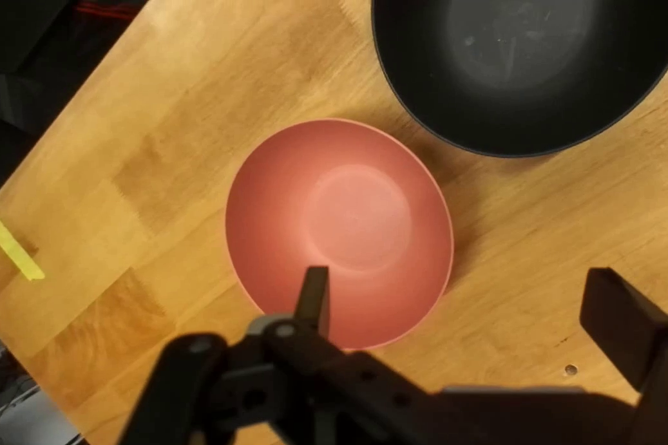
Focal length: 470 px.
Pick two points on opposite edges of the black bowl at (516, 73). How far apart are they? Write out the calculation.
Actual span ≈ 15.1 cm
Opposite edges: (387, 78), (659, 78)
Span in the image = 659 - 387 = 272 px
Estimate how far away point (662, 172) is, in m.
0.325
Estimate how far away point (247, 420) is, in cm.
11.5
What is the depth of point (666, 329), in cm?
12.2
